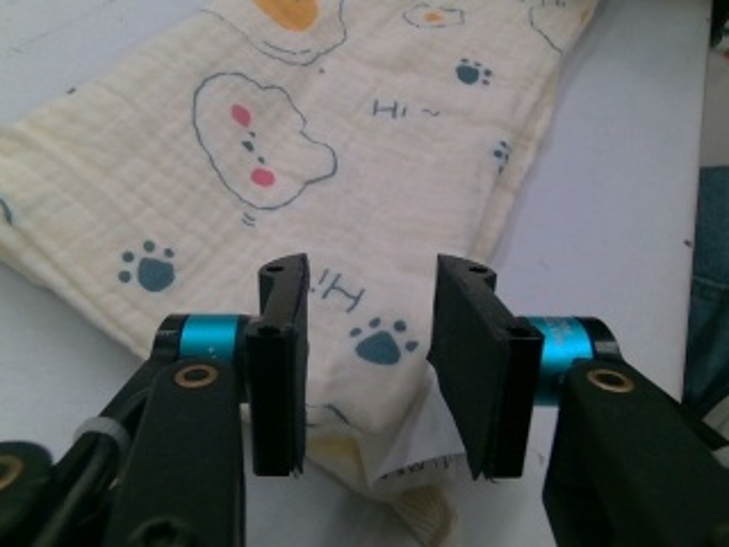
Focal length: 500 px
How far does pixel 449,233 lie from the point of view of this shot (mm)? 167 mm
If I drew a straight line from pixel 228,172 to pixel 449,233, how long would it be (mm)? 77 mm
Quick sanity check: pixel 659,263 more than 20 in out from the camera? no
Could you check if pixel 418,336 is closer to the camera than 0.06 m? no
